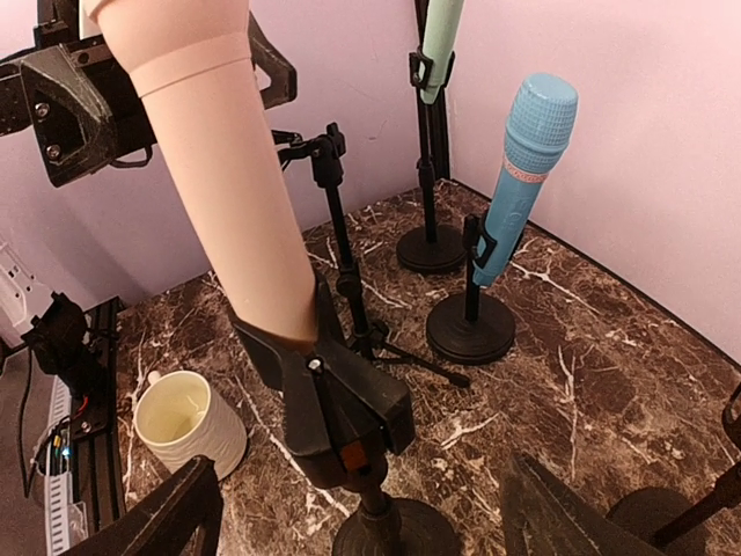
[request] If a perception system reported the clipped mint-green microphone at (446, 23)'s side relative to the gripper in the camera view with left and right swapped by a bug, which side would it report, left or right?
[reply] Left.
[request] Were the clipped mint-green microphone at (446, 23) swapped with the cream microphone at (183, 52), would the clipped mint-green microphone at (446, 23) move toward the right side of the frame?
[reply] No.
